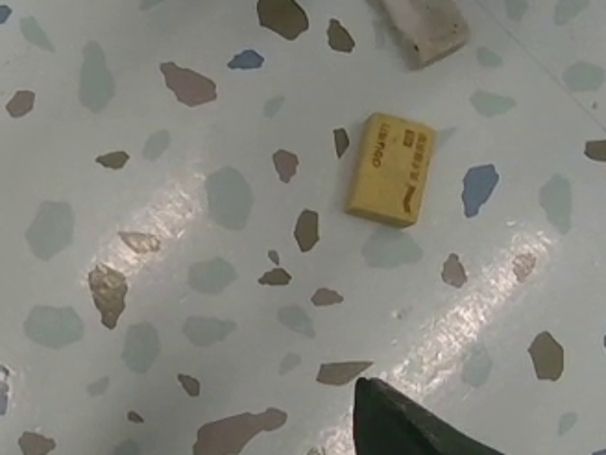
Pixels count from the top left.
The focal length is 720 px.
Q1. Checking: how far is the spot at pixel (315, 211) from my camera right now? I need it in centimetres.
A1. That's 24.2 cm.

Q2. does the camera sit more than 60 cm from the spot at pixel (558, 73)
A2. No

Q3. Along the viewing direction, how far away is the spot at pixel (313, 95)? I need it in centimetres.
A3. Depth: 24.9 cm.

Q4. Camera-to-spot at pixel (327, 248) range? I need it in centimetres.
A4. About 24.1 cm from the camera.

